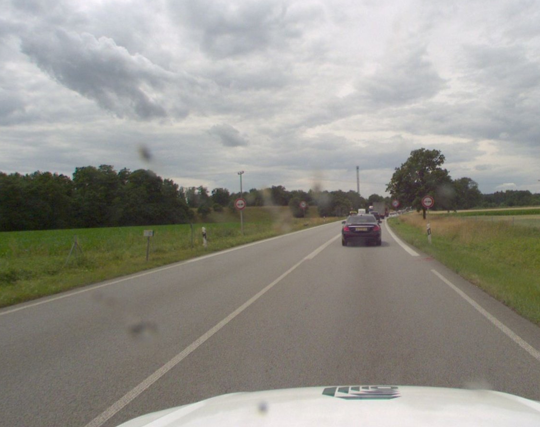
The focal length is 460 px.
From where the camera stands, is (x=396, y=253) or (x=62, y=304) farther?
(x=396, y=253)

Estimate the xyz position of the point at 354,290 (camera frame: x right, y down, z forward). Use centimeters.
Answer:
(168, 146, 884)

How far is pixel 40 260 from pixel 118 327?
15840 mm

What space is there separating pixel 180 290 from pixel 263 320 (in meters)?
3.59

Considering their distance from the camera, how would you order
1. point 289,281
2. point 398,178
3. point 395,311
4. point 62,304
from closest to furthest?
point 395,311, point 62,304, point 289,281, point 398,178

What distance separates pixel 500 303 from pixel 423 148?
69106 millimetres

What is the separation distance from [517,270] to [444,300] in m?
5.23

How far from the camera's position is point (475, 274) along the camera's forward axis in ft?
30.2

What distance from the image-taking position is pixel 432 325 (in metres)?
5.83

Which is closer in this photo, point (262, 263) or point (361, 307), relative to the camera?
point (361, 307)

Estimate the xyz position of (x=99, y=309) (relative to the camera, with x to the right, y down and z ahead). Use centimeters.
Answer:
(-267, 154, 820)

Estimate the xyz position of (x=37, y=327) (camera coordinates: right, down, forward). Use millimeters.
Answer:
(-3084, 1538, 7062)

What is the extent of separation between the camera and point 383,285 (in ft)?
30.3

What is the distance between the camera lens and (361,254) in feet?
53.8

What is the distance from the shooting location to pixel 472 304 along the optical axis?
688cm

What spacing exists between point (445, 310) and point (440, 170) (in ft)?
222

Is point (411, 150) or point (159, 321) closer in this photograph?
point (159, 321)

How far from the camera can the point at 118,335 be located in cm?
638

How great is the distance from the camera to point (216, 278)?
11.4 metres

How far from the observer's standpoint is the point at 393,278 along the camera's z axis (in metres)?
10.3

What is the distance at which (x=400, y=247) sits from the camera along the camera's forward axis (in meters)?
19.0

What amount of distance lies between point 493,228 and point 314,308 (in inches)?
1014

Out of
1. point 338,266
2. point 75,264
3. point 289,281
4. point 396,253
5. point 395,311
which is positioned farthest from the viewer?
point 75,264
